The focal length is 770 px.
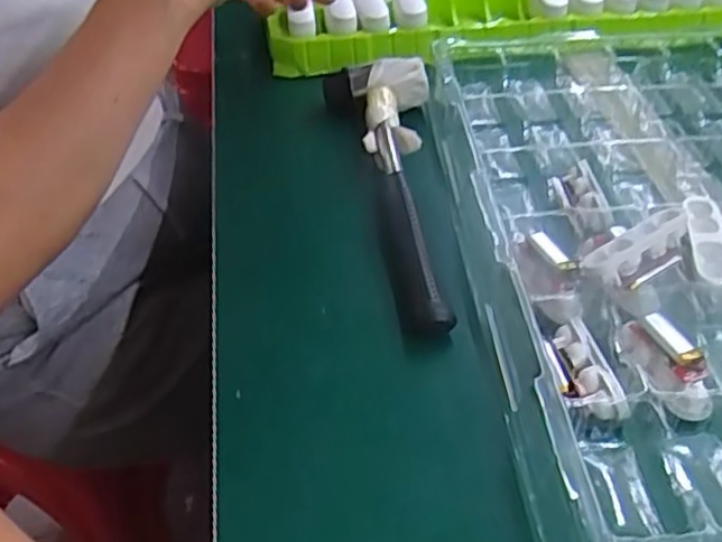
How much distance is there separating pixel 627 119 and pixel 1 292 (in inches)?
16.79

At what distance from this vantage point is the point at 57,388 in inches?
23.82

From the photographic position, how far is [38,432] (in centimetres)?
64.8

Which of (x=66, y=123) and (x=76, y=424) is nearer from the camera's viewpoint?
(x=66, y=123)

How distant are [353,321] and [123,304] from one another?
0.25 m

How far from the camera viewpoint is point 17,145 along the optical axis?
39.5cm

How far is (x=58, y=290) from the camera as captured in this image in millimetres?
578

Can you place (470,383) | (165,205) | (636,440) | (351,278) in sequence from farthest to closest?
(165,205) → (351,278) → (470,383) → (636,440)

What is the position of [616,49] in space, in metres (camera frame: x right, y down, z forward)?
(0.201, -0.174, 0.608)

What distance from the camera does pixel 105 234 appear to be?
0.59 meters

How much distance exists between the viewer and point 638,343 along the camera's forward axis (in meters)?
0.40

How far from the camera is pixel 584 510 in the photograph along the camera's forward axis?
312 millimetres

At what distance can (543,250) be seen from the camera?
446mm

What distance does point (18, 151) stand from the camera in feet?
1.30

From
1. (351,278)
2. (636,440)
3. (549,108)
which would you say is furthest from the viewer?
(549,108)

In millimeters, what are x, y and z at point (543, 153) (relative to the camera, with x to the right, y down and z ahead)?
(119, -77, 505)

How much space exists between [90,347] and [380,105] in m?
0.29

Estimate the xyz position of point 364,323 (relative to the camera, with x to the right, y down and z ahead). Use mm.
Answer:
(2, 29, 437)

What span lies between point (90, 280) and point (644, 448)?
0.41m

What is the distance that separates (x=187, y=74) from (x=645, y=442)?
3.409 feet

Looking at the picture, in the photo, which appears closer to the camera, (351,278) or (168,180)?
(351,278)

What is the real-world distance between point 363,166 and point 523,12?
0.23 meters

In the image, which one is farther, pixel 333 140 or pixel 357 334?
pixel 333 140
